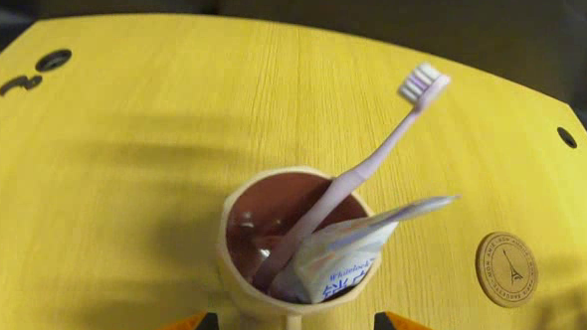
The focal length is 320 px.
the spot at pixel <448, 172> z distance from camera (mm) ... 310
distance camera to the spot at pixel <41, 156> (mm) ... 232
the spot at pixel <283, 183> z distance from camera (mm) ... 165
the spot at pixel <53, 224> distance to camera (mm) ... 203
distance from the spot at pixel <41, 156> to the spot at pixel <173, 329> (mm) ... 238
